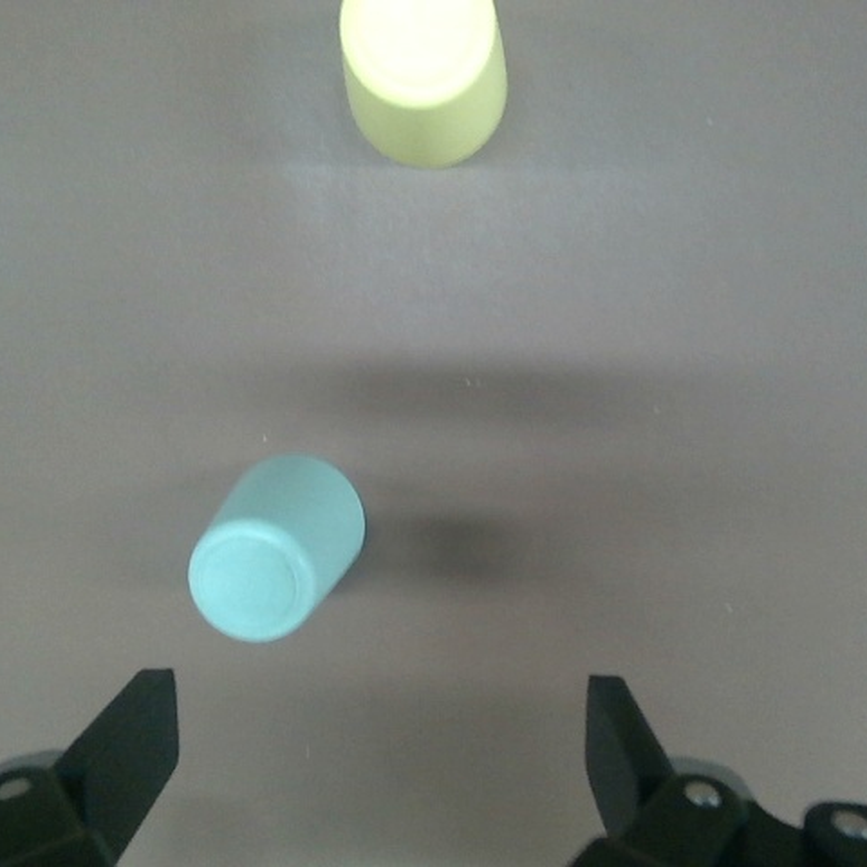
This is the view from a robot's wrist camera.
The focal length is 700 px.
Scanning the camera image from right to left, does the blue cup located at (282, 540) show up earlier than the gripper?
Answer: no
Which direction would be a mistaken instruction for sliding from the blue cup located at (282, 540) over to the yellow cup located at (423, 62) in this image, right or left?
Answer: left
In top-left-origin pixel coordinates, is the y of the blue cup located at (282, 540) minus the y of the yellow cup located at (423, 62) positive or negative?
Answer: positive
